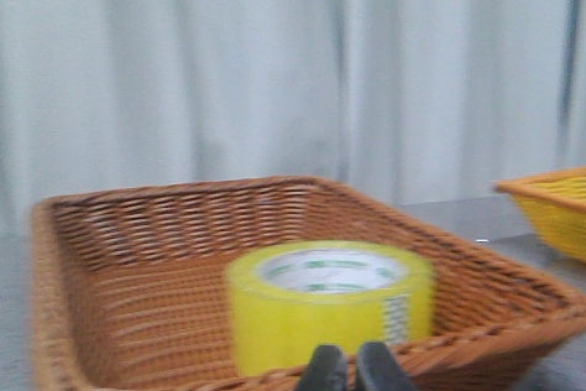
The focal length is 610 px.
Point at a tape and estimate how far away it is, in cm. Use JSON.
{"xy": [301, 297], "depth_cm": 28.5}
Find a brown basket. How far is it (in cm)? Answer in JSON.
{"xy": [136, 373], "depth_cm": 32.5}
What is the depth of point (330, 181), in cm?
52.7
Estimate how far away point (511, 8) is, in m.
0.751
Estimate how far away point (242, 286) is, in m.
0.300
